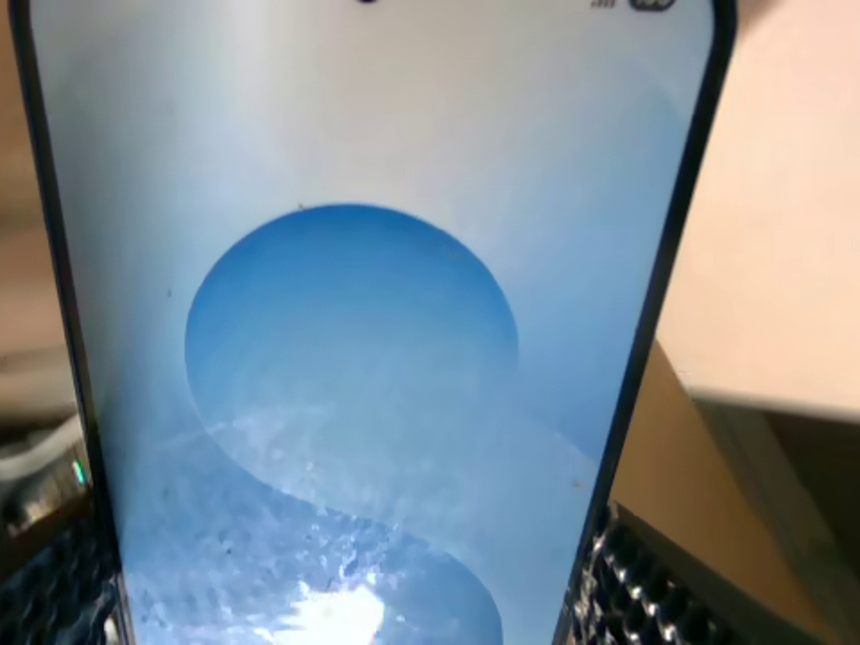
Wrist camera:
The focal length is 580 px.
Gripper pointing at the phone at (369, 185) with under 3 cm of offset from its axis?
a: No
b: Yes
a
